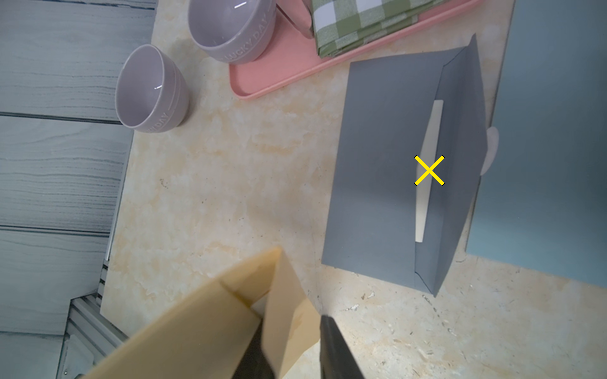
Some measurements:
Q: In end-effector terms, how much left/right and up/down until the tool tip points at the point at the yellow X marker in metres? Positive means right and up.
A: 0.125, 0.020
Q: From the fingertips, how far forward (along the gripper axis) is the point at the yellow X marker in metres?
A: 0.137
